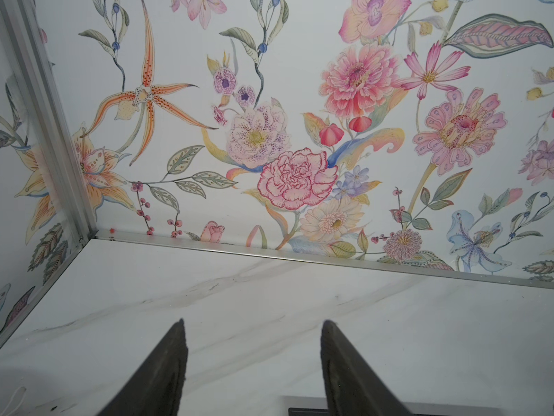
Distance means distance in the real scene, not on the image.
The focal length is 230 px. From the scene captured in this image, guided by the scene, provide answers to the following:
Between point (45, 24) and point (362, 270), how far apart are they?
2.268ft

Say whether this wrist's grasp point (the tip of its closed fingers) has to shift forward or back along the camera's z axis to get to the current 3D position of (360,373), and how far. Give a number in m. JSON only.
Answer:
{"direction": "back", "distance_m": 0.025}

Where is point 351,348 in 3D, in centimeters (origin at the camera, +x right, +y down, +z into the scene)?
(2.4, 4.3, 8.0)

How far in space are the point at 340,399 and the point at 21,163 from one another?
0.51 meters

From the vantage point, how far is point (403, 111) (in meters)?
0.43

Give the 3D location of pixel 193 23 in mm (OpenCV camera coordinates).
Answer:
(-125, -254, 328)

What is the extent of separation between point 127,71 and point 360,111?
39.7 centimetres

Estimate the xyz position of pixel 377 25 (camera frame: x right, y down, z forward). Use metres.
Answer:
(0.147, -0.254, 0.357)

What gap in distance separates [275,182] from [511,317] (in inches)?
21.09

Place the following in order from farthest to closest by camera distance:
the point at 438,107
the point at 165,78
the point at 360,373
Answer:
the point at 438,107 > the point at 165,78 > the point at 360,373

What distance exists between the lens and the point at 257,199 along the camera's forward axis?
49.7 centimetres

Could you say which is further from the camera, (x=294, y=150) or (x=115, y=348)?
(x=294, y=150)

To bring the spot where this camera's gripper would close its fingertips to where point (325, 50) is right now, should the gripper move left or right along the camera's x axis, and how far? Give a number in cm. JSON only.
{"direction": "right", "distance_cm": 8.5}

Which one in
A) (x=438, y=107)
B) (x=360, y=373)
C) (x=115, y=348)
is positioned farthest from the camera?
(x=438, y=107)

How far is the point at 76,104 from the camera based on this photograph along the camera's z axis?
36.4 centimetres

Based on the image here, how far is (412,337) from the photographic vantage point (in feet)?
1.43

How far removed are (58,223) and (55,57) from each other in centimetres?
28.2

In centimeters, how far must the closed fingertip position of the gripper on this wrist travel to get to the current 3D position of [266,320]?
33.1

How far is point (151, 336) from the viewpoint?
33.7cm

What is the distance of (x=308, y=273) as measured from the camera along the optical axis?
0.50 m

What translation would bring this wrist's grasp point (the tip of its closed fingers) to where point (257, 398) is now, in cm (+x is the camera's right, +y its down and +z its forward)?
(-1.8, 18.6, 21.7)

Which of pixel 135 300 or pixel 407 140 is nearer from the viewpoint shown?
pixel 135 300

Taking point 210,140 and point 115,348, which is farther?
point 210,140

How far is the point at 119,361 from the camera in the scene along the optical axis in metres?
0.30

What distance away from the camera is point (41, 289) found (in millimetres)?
397

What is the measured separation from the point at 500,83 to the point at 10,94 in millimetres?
770

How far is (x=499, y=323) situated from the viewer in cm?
50.3
